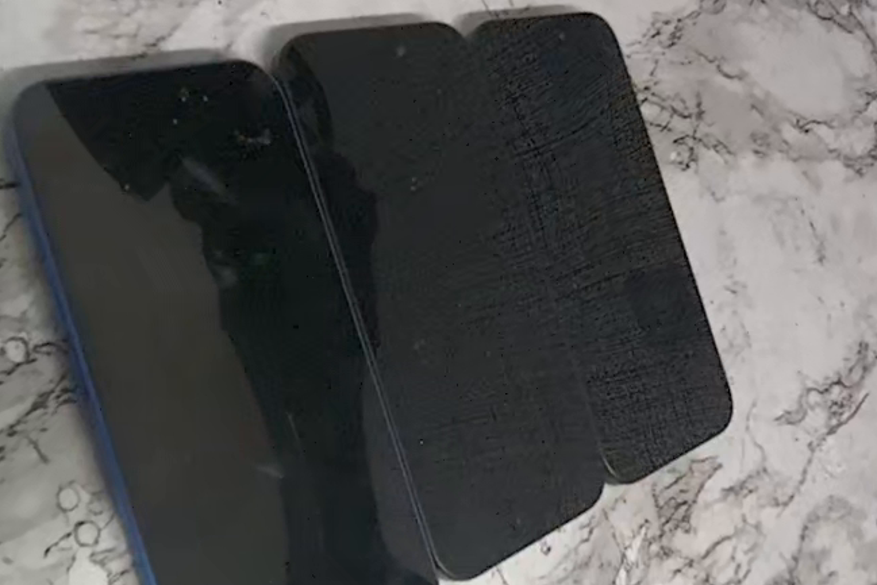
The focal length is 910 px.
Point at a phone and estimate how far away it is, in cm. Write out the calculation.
Pixel: (220, 357)
Edge pixels: (95, 428), (363, 342)
Size in the image = √((363 − 95)² + (428 − 342)²) = 281 px
Actual size ≈ 7.1 cm
Distance from the camera = focal length × actual size / size in the image = 910 × 7.1 / 281 = 23.0 cm
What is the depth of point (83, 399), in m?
0.203
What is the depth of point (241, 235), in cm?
22.6
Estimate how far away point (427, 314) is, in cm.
25.4
